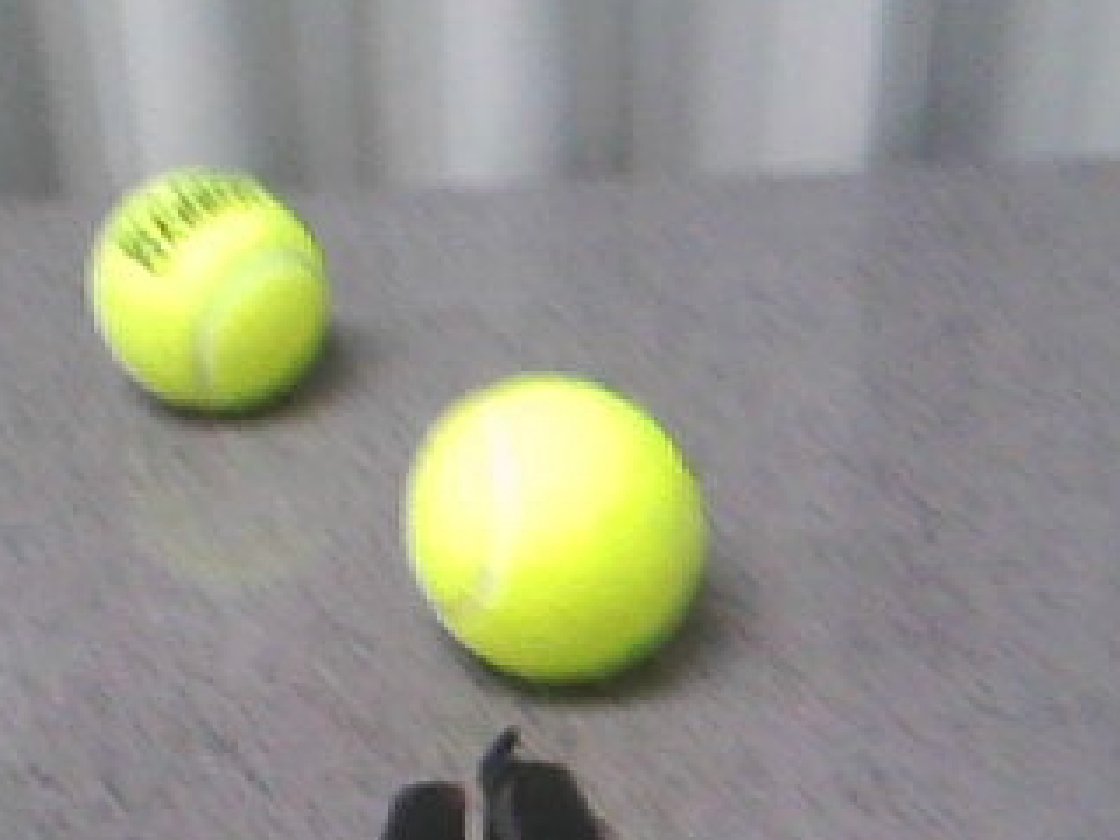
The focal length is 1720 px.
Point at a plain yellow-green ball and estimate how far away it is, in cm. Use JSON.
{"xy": [554, 523], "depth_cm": 36.8}
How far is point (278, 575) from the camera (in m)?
0.440
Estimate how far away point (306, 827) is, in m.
0.359
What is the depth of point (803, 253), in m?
0.605
